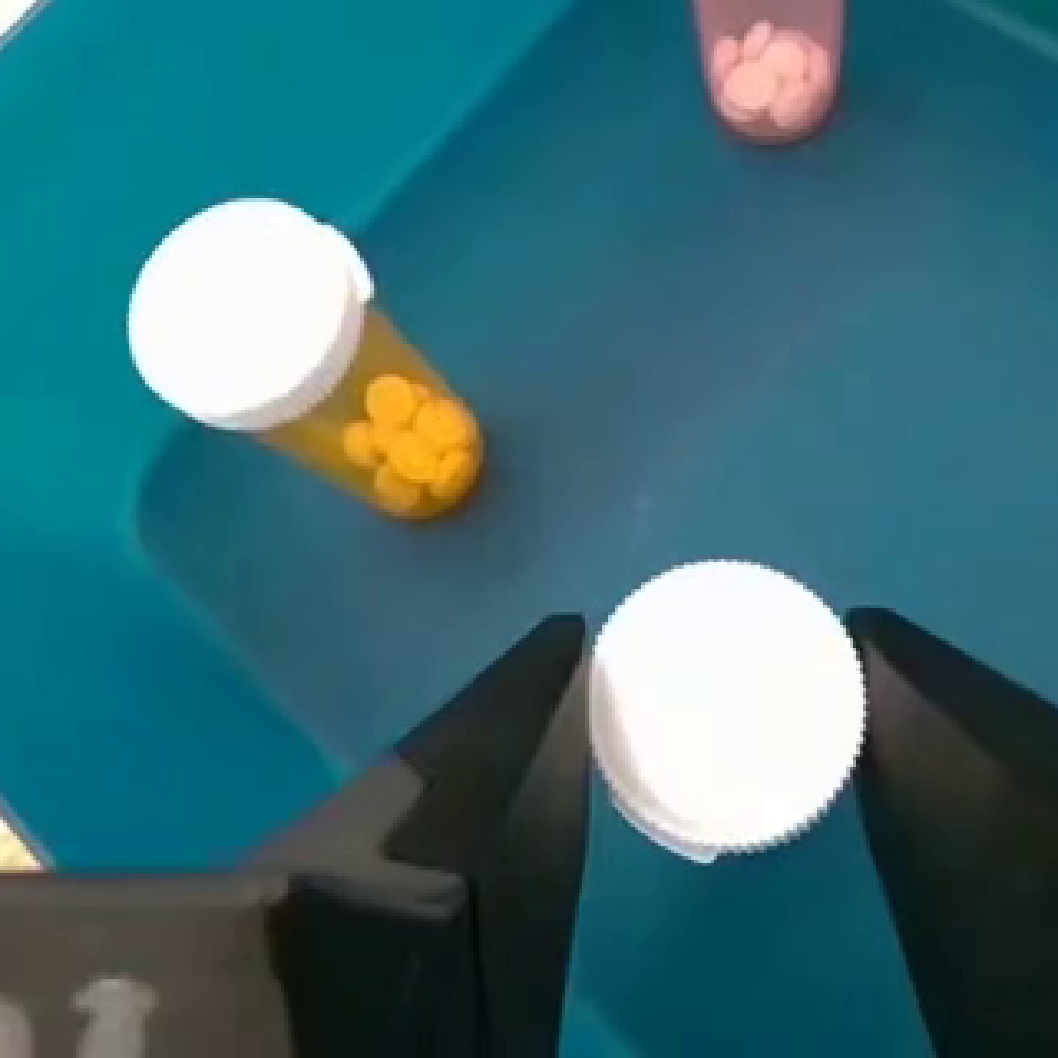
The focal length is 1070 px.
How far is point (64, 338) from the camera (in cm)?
16.2
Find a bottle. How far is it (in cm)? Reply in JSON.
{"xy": [269, 352], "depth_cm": 12.4}
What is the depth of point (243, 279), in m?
0.13
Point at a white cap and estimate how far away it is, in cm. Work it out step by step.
Location: (725, 666)
Edges: (727, 563), (727, 851)
Span in the image = 851 − 563 = 288 px
Real span ≈ 2.8 cm
Distance = focal length × real span / span in the image = 1070 × 2.8 / 288 = 10.4 cm
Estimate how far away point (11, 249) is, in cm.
14.8
